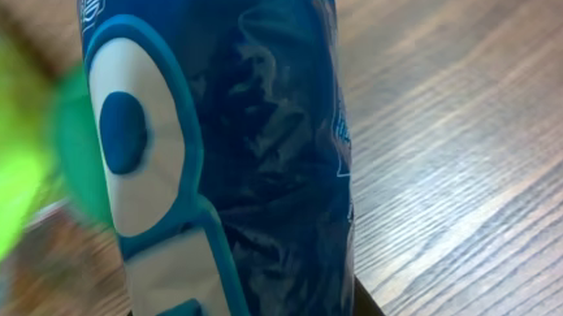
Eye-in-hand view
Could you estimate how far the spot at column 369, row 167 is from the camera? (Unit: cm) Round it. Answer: about 22 cm
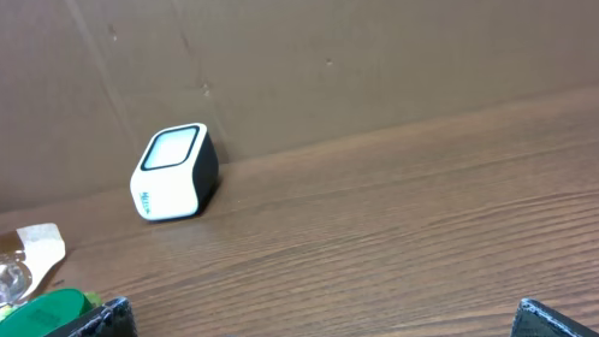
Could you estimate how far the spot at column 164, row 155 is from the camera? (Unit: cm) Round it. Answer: about 53 cm
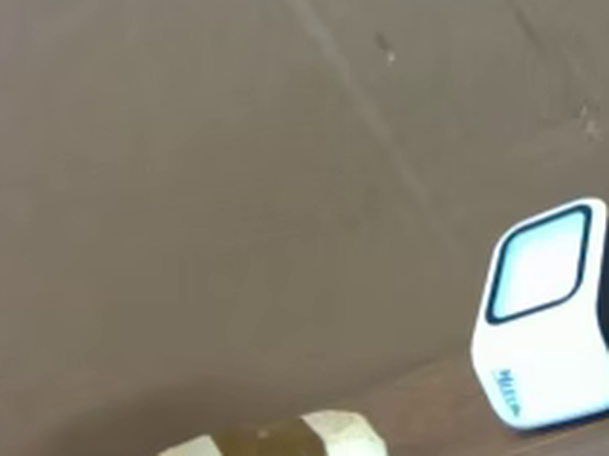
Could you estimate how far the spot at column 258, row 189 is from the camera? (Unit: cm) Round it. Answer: about 76 cm
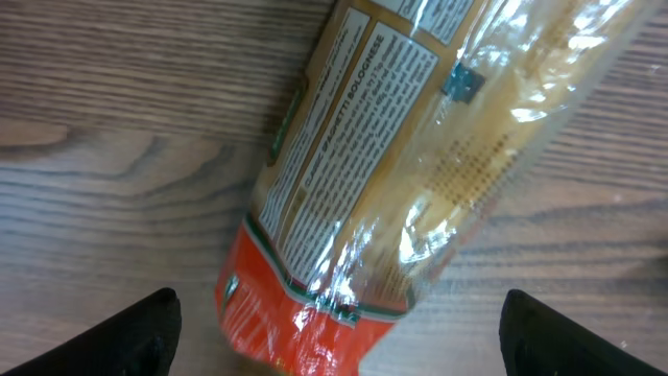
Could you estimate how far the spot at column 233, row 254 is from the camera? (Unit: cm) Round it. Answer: about 13 cm
